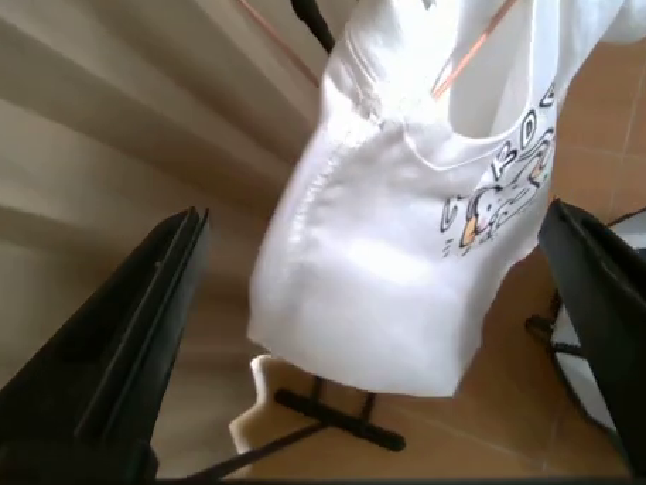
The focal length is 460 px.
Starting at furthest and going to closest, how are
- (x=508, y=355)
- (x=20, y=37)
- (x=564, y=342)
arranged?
(x=508, y=355), (x=564, y=342), (x=20, y=37)

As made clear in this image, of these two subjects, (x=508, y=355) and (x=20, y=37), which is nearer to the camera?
(x=20, y=37)

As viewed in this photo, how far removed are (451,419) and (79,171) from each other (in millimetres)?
1057

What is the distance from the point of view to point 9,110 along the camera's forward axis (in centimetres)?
55.0

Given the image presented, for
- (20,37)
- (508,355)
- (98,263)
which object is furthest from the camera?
(508,355)

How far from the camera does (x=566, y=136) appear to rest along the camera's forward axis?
124.9 centimetres

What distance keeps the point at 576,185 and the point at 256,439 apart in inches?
46.15

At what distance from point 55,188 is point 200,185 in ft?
1.04

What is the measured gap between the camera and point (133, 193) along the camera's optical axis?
2.478 ft

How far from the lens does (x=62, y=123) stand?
2.027 feet

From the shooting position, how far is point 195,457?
120.0cm

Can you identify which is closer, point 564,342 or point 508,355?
point 564,342

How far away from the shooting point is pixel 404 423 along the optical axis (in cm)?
126.8

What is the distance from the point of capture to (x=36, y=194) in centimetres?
60.1

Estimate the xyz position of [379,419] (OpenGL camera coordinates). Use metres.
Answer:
(0.162, -0.500, -1.297)

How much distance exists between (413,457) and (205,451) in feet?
1.83

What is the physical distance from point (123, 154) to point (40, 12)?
0.22m

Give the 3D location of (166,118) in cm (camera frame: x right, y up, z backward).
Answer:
(-25.8, 20.7, -77.2)

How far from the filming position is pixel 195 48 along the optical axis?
2.585ft

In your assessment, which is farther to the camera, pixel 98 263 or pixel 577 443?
pixel 577 443

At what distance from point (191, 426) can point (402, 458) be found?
1.866ft

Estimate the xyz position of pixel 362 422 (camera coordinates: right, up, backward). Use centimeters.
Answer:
(11.3, -50.5, -129.1)

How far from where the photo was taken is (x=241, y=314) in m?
1.19
